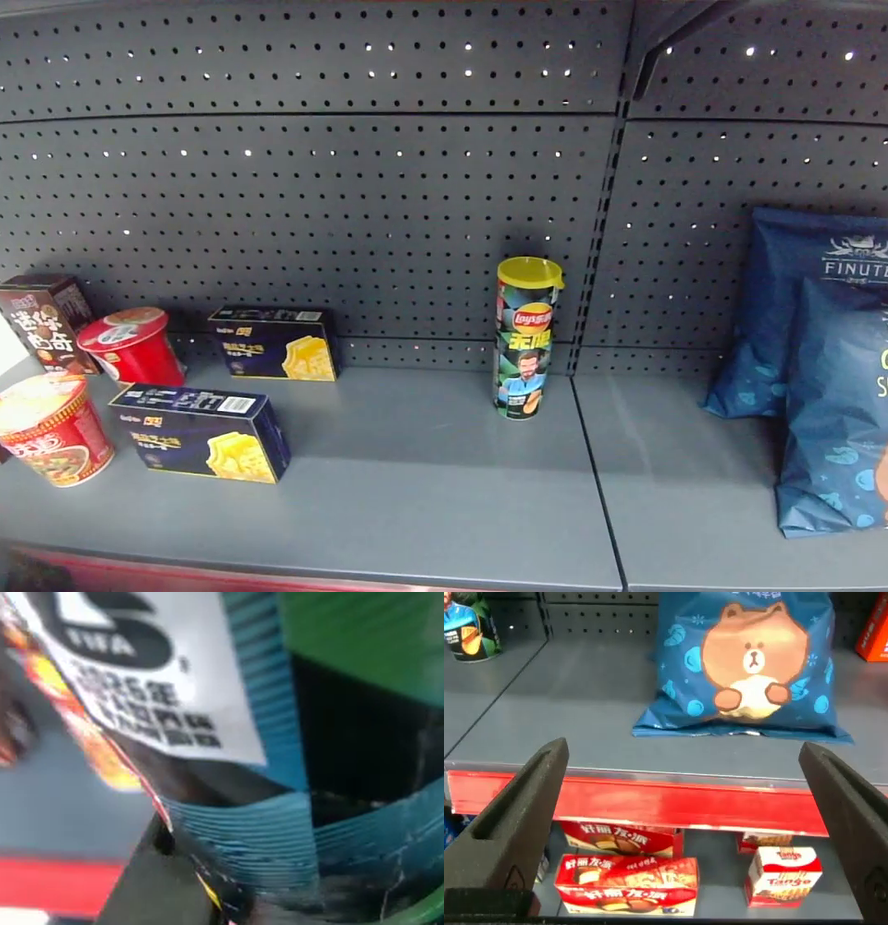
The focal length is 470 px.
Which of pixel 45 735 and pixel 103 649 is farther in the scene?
pixel 45 735

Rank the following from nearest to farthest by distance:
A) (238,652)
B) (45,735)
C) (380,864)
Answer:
(238,652), (380,864), (45,735)

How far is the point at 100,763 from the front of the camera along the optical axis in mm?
369

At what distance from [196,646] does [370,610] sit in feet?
0.047

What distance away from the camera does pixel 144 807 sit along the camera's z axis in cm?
36.9

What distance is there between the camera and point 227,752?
49mm

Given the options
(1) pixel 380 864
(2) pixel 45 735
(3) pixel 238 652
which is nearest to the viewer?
(3) pixel 238 652

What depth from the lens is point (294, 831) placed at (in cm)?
5.7

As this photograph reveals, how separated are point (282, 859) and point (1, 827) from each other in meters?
0.354

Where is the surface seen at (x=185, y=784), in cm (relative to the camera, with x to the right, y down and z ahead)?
(-0.4, 0.3, 5.6)

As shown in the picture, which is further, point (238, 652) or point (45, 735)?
point (45, 735)

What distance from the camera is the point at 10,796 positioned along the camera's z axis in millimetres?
393

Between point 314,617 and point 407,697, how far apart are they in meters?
0.012

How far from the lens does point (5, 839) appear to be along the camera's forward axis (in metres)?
0.362

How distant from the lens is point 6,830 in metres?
0.368

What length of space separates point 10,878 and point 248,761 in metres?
0.353

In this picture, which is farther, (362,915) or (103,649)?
(362,915)

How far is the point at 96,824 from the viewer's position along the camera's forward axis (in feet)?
1.188

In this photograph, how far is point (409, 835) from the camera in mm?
56

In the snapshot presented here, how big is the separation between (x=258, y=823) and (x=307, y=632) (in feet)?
0.090

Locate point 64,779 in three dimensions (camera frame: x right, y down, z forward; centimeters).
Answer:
(-12.5, 1.6, 40.1)

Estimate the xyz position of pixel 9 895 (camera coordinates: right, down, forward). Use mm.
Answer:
(-150, 98, 365)
